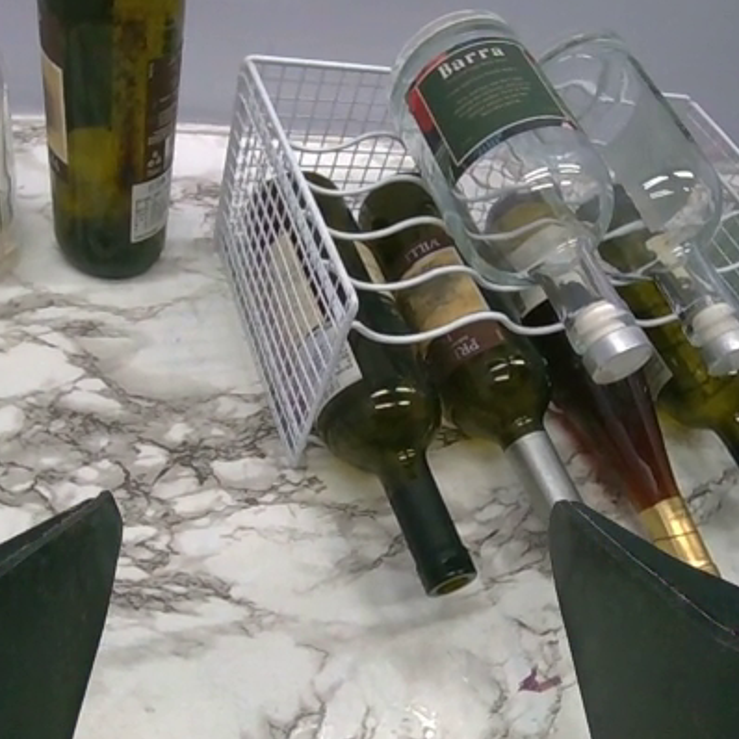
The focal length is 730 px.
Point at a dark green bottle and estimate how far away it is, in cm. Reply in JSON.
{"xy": [110, 25], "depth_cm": 36.6}
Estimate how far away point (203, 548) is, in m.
0.40
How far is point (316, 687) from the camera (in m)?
0.38
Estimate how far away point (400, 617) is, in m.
0.41
